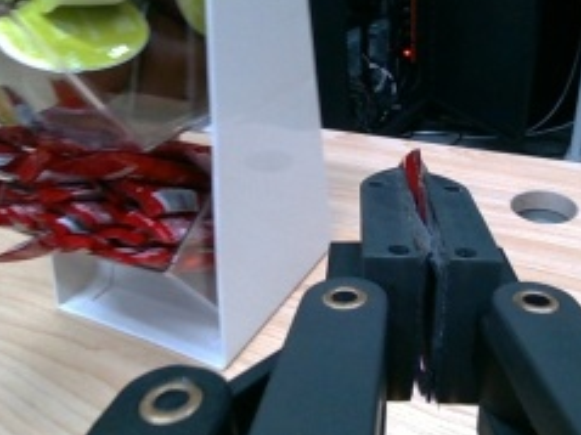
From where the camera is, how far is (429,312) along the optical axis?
0.083 m

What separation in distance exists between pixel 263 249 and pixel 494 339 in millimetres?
241

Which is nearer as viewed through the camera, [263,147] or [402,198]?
[402,198]

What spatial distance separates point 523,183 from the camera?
418 millimetres

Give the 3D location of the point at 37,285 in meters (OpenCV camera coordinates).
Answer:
(-0.172, 0.047, 0.394)

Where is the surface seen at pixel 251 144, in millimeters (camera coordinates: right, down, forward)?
(-19, -38, 279)

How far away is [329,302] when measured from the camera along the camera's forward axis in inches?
2.86

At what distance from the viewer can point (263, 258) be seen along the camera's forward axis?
30.9cm

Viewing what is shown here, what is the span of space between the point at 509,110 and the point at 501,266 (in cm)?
165.2

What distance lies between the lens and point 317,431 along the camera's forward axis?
0.169 feet

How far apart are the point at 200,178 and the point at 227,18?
0.084m

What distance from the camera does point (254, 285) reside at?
30.6 centimetres

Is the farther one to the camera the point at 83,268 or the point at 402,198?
the point at 83,268

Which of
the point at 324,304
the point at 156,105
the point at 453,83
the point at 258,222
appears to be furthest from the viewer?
the point at 453,83

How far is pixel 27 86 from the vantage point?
227 mm

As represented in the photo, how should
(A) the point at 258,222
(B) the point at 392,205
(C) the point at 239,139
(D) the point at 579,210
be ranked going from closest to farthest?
(B) the point at 392,205 → (C) the point at 239,139 → (A) the point at 258,222 → (D) the point at 579,210

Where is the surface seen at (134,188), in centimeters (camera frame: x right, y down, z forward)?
(-7.1, -1.4, 26.0)

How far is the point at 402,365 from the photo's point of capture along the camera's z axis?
0.270 ft

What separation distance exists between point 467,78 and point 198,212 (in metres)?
1.632

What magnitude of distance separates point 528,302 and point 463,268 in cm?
1.0

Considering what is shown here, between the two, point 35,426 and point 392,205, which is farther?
point 35,426

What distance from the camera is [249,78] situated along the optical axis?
10.48 inches

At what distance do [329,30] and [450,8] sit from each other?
54.2cm
